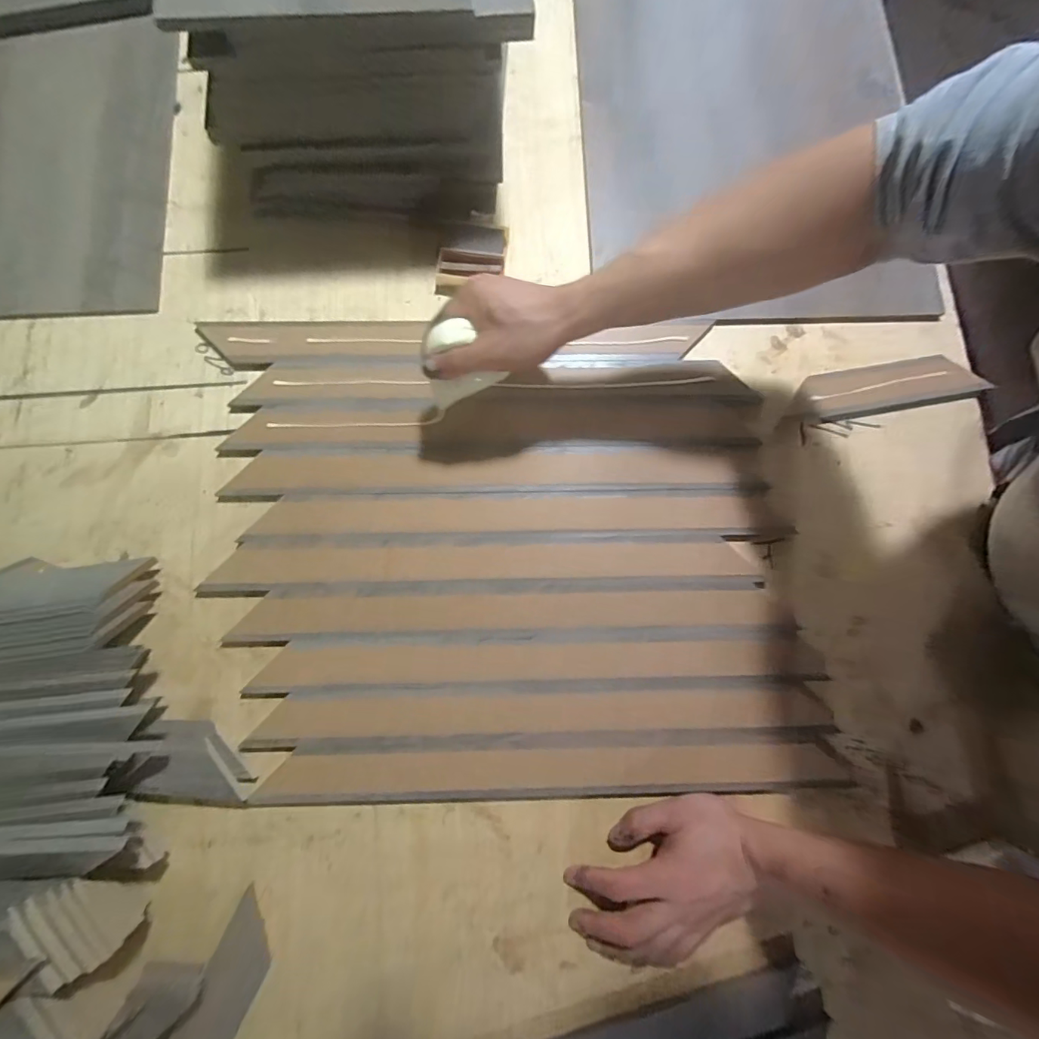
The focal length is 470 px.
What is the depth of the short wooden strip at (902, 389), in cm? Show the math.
Opposite edges: (787, 414), (987, 381)
True size: about 20.4 cm
Size in pixels = sqrt((987 - 787)^2 + (414 - 381)^2) = 203 px
Depth = focal length * true size / size in pixels = 470 * 20.4 / 203 = 47.2 cm
